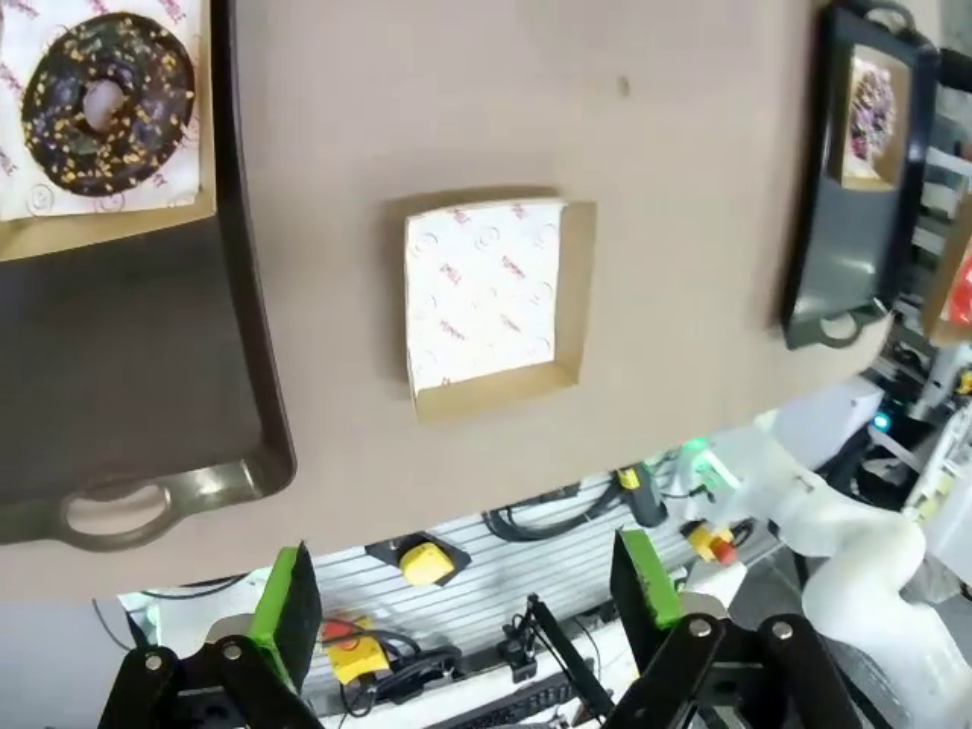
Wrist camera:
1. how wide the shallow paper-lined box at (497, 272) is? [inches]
5.0
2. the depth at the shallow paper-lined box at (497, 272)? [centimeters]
37.2
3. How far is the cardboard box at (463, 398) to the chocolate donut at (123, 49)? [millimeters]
310
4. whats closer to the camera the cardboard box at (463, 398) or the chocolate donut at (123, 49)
chocolate donut
